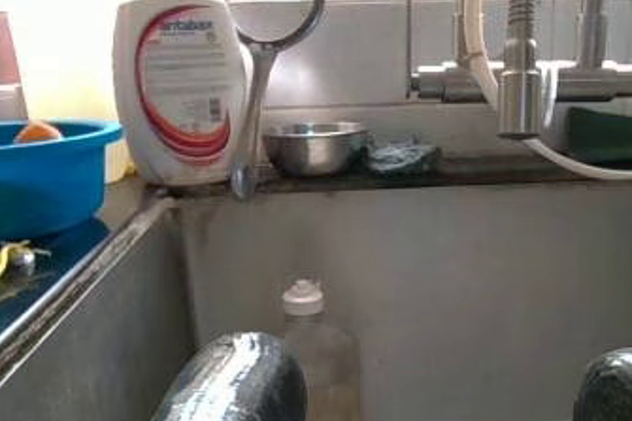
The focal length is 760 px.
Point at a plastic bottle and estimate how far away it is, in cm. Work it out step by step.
Position in the image: (178, 59)
Edge pixels: (114, 43), (238, 43)
Apparent span = 238 - 114 = 124 px
Physical span ~ 8.7 cm
Distance from the camera = focal length * physical span / apparent span = 760 * 8.7 / 124 = 53.3 cm
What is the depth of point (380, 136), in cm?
61.7
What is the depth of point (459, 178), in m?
0.587
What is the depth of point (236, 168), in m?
0.570
